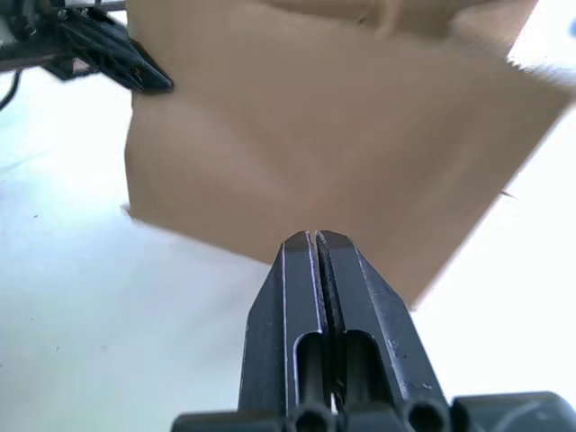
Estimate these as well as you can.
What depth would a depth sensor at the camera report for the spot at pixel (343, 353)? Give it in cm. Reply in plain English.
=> 6.2 centimeters or so.
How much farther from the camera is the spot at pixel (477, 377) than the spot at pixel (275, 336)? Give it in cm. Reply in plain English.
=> Close to 13.7 centimeters.
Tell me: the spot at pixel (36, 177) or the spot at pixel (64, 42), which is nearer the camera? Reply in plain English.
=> That would be the spot at pixel (64, 42).
